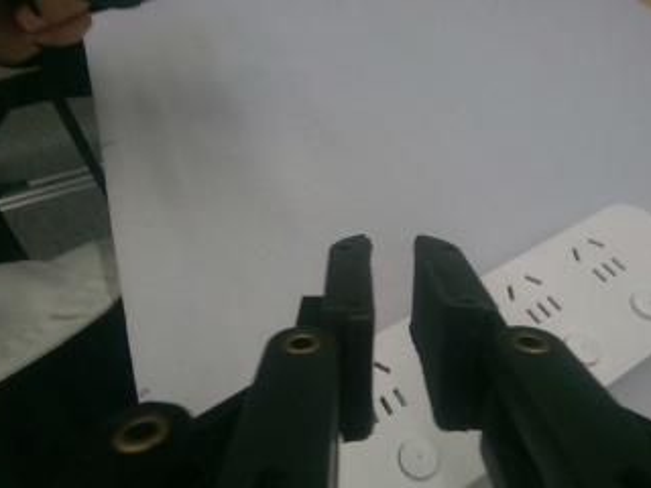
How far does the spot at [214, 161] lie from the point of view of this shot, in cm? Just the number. 30.5
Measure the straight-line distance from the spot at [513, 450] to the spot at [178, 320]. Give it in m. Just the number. 0.202
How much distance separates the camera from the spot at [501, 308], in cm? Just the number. 19.6
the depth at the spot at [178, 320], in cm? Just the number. 23.5
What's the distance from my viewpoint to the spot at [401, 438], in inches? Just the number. 6.5
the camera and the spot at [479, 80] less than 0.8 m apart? Yes.
